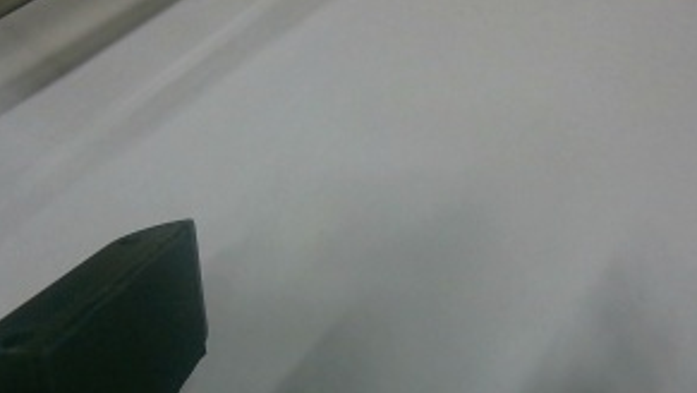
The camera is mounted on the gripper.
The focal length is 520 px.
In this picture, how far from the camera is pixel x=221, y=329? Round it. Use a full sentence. From the viewpoint of this photo, pixel x=221, y=329 is 13 cm away.
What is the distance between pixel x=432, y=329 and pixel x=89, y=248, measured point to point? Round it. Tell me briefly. The distance from pixel x=432, y=329 to pixel x=89, y=248 is 9 cm.
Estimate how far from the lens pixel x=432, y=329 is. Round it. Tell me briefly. The camera depth at pixel x=432, y=329 is 12 cm.
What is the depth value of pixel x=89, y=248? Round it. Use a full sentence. From the viewpoint of this photo, pixel x=89, y=248 is 14 cm away.
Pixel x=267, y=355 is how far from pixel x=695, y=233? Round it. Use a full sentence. Measured point to point, pixel x=695, y=233 and pixel x=267, y=355 are 12 cm apart.
